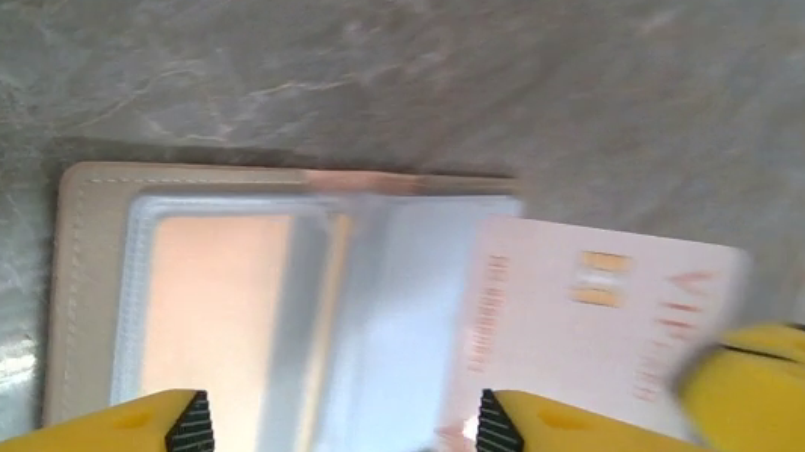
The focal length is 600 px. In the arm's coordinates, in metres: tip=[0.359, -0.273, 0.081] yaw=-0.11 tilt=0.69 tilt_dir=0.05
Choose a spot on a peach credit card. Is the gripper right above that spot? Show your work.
Peach credit card: pixel (582, 316)
Going straight down, the gripper lands at: (186, 284)
Offset right in the image: about 0.065 m
Offset up in the image: about -0.006 m
Image right, in the arm's axes = (cos(yaw), sin(yaw)) = (cos(-0.11), sin(-0.11)) = (0.994, -0.110)
Image up, in the arm's axes = (-sin(yaw), cos(yaw)) = (0.110, 0.994)
Move = offset right * image right + offset up * image up = 0.065 * (0.994, -0.110) + (-0.006) * (0.110, 0.994) = (0.064, -0.013) m
Goal = tip + move = (0.359, -0.273) + (0.064, -0.013) = (0.423, -0.286) m
Length of the move = sqrt(0.064^2 + (-0.013)^2) = 0.065 m
Lined up (within 0.02 m)? 0.065 >= 0.02, so no
